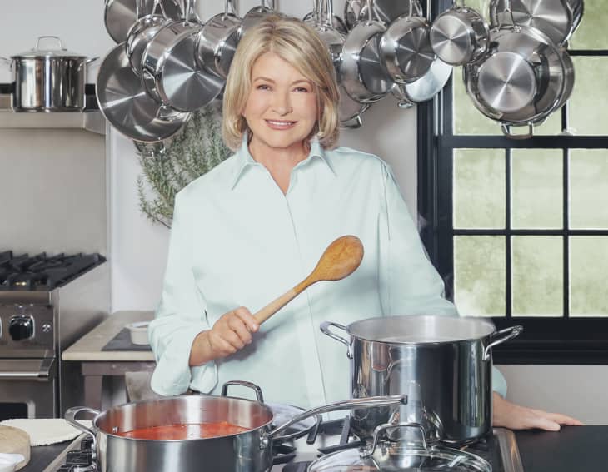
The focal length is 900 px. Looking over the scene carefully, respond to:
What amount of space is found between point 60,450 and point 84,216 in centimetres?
194

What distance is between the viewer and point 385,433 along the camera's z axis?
1.17 meters

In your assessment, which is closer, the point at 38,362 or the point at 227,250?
the point at 227,250

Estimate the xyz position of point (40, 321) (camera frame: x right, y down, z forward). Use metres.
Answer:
(-0.77, 0.25, 2.63)

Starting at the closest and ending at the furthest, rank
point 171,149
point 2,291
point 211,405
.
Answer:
point 211,405 → point 2,291 → point 171,149

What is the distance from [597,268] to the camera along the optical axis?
3.30 metres

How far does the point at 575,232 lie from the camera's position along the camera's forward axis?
329 centimetres

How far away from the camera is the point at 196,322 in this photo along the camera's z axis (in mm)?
1715

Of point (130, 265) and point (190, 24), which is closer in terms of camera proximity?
point (190, 24)

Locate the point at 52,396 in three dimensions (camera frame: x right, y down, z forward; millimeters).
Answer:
(-742, 475, 2656)

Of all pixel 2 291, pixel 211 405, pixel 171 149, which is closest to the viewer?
pixel 211 405

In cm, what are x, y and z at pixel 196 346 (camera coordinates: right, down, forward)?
(-19, 19, 156)

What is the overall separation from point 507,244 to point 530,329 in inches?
12.8

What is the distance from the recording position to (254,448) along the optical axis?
1.04m

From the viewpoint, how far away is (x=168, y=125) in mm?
2947

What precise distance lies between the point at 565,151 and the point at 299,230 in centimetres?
181

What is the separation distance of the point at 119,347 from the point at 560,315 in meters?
1.62

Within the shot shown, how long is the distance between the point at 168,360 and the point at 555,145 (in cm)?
209

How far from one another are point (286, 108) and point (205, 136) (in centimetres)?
152

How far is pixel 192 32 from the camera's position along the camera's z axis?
2.57 metres

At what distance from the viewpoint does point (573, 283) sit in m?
3.31

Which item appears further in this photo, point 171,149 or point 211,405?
point 171,149

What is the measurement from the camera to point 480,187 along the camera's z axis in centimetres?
330
